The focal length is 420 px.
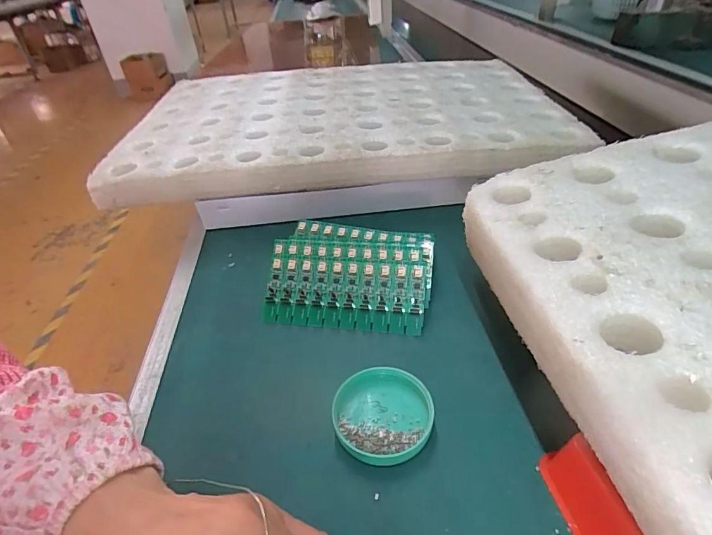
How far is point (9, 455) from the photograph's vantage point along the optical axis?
0.740 feet

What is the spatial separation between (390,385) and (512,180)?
175mm

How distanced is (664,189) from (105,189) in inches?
19.59

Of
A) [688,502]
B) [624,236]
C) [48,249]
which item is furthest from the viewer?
[48,249]

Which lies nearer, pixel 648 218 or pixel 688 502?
pixel 688 502

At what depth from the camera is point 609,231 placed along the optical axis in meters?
0.25

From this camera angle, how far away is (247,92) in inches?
25.17

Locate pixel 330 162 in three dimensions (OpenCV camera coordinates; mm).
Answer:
(-26, -108, 438)

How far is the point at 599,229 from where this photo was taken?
255 mm

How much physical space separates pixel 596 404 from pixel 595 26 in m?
1.18

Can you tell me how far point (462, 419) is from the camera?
0.28m

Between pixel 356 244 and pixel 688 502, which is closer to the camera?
pixel 688 502

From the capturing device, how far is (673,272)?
0.22m

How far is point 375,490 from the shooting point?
0.25 m

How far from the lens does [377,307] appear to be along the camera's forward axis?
35.5 cm

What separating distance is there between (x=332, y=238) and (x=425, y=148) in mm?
139

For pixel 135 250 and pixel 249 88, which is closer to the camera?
pixel 249 88

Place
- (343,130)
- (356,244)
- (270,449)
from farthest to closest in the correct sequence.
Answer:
(343,130) > (356,244) > (270,449)

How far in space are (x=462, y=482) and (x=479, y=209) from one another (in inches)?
6.99

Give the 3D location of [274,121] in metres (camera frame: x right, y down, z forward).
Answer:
(-0.104, -0.186, 0.542)

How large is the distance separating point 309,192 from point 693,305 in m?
0.35

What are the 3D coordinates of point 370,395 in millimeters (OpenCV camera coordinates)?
(10, 90, 299)

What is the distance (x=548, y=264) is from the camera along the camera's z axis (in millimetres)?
243
